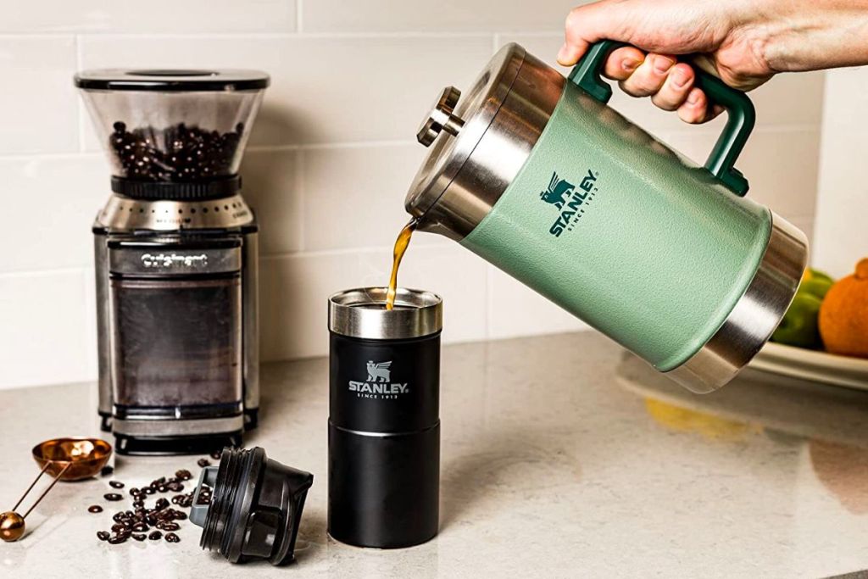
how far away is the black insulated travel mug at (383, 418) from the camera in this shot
43.6 in
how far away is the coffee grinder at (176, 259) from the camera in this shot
49.2 in
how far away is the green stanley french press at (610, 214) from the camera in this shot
42.8 in
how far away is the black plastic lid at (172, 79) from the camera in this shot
49.1 in
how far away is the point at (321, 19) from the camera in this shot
58.5 in
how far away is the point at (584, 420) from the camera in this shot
54.7 in
